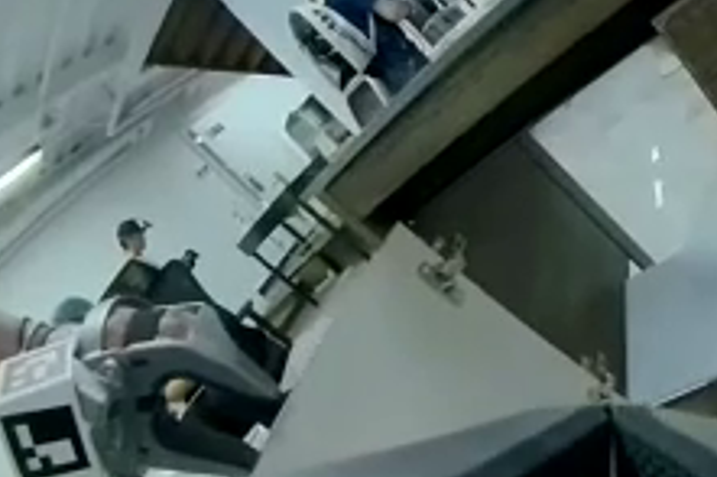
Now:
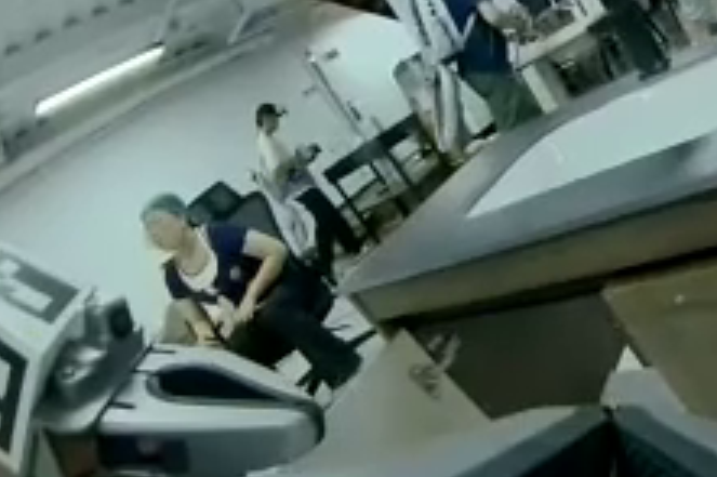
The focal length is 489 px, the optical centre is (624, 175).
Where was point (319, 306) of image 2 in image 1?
[272, 361]
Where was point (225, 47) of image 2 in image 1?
[105, 141]
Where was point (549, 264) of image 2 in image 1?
[583, 0]
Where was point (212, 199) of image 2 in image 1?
[127, 281]
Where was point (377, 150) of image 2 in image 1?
[291, 203]
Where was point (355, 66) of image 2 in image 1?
[243, 135]
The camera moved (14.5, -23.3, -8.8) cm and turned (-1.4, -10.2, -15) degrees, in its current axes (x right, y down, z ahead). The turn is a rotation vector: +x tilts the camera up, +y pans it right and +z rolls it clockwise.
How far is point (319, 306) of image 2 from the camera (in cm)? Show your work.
Same point in image 1: (272, 361)
Lens distortion: too large to triangulate
Estimated depth ~ 199.4 cm
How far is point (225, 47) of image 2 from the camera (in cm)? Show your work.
Same point in image 1: (105, 141)
Lens distortion: too large to triangulate
Estimated depth ~ 403.9 cm
